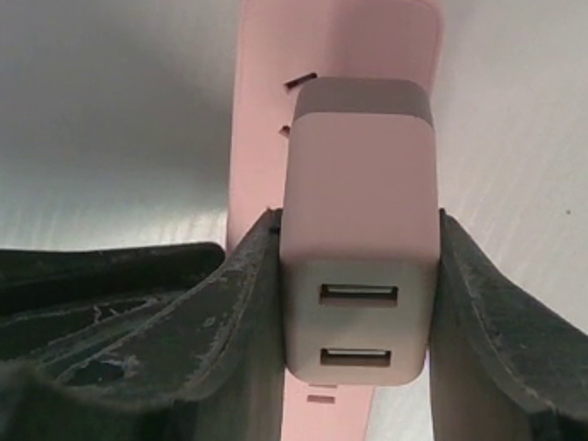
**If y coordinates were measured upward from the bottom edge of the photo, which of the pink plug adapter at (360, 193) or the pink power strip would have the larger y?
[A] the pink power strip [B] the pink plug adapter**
A

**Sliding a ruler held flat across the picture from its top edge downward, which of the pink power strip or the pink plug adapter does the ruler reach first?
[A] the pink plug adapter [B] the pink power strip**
B

